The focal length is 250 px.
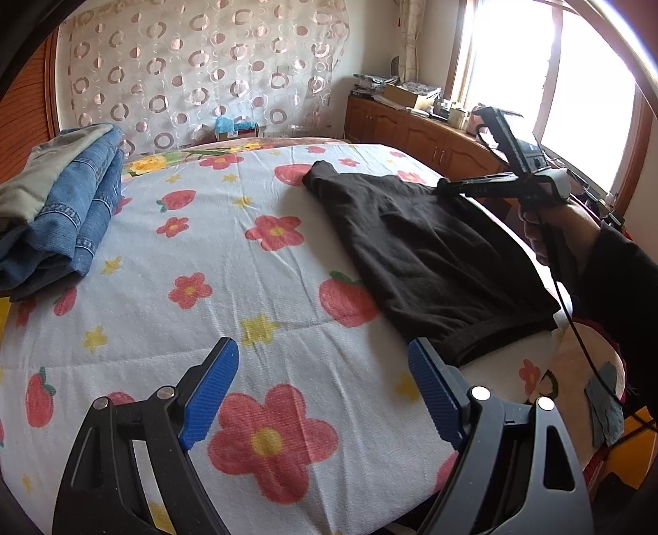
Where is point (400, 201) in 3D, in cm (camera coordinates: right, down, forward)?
(9.3, -9.1, 28.6)

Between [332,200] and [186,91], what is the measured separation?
76.12 inches

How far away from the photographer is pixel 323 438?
119 mm

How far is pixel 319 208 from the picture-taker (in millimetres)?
276

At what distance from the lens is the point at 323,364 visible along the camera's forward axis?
15.2 cm

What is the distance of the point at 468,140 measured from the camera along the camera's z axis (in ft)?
3.587

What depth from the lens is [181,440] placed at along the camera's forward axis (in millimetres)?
53

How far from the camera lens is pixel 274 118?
68.68 inches

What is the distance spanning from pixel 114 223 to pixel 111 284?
0.363 feet

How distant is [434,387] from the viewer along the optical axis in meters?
0.081

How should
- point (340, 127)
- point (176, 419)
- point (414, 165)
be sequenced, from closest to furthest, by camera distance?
point (176, 419), point (414, 165), point (340, 127)

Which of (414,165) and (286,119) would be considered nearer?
(414,165)

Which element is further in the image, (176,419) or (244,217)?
(244,217)

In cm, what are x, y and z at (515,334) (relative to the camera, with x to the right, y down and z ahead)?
(17.2, 5.1, 17.7)

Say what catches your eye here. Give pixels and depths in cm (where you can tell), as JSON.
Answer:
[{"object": "grey garment", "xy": [60, 159]}, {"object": "wooden cabinet", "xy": [420, 132], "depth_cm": 137.2}, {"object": "flowered bed cover", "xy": [230, 264], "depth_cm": 20.2}]

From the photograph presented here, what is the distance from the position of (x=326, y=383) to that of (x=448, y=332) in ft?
0.300

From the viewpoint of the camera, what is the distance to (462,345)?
0.504ft

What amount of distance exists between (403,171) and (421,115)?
4.771 ft
